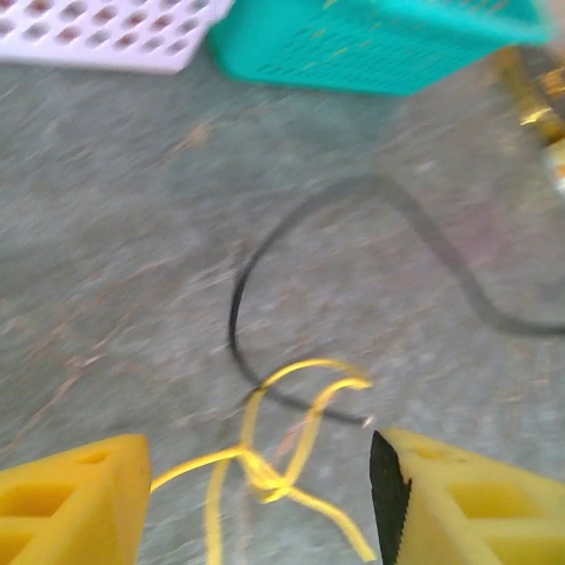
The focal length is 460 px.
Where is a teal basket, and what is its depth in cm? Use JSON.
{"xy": [364, 46], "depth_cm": 28.4}
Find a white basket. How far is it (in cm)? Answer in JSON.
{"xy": [152, 35], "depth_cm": 24.2}
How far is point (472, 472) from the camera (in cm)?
7.1
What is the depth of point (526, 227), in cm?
42.5
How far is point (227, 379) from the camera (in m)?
0.224
